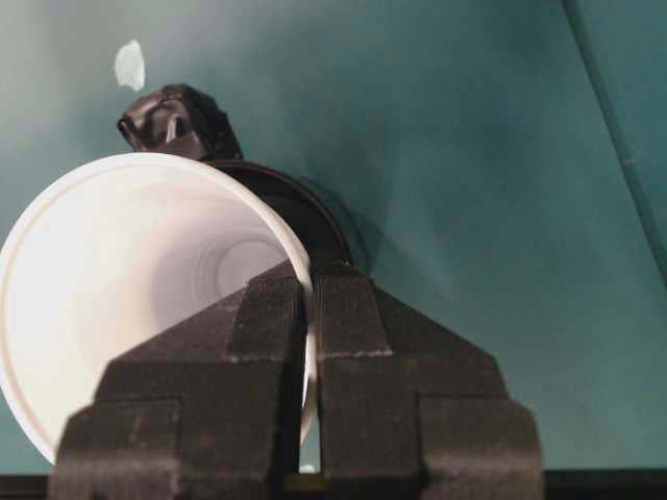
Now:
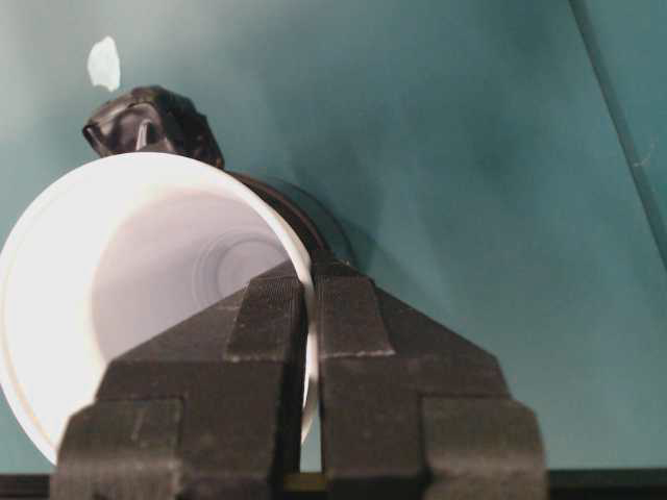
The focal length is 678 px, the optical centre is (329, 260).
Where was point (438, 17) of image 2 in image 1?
[443, 23]
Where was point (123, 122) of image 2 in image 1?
[155, 116]
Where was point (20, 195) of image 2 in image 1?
[49, 187]
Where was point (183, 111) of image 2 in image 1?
[207, 108]
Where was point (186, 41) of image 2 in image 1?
[207, 43]
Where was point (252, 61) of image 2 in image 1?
[269, 63]
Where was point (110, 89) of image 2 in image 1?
[135, 88]
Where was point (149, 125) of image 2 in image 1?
[178, 119]
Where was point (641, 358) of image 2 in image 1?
[631, 343]
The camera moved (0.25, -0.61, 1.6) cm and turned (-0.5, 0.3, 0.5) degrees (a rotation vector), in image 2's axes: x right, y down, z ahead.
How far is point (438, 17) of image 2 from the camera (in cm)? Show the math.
Same point in image 1: (443, 23)
Lens distortion: small
Corrected for the turn = (443, 23) rotated by (0.5, -0.3, -0.5) degrees = (438, 16)
Parallax in y = 16 − 17 = -1 px, too small to triangulate
Depth ≈ 23.0 cm
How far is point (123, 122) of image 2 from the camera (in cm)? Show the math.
Same point in image 1: (155, 116)
Lens distortion: small
Corrected for the turn = (155, 116) rotated by (0.5, -0.3, -0.5) degrees = (150, 111)
Parallax in x = 150 − 123 = 27 px
Pixels from centre = 150 − 329 = -179 px
Depth = (focal length × move right − pixels from centre × move ahead) ÷ parallax = (678 × 0.25 − (-179) × 1.6) ÷ 27 = (169.5 − (-286.4)) ÷ 27 = 455.9 ÷ 27 = 16.9 cm
